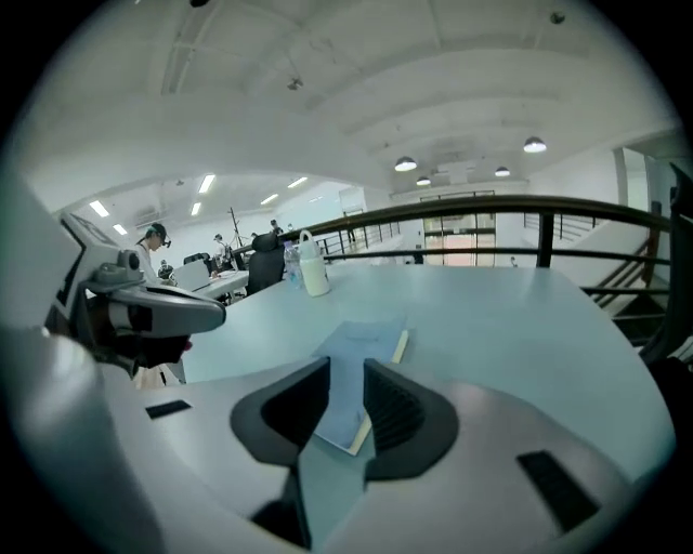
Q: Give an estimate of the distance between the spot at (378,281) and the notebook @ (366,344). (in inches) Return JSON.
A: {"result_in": 12.6}
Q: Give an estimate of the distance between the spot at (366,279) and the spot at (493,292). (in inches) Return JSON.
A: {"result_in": 16.5}
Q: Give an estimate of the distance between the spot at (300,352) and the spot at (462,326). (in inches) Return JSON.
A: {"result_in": 12.6}
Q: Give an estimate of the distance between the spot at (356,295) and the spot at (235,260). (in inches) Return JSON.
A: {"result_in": 88.9}
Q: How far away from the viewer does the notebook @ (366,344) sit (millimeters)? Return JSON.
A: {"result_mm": 280}
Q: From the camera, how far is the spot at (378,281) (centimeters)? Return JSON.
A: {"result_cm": 57.3}
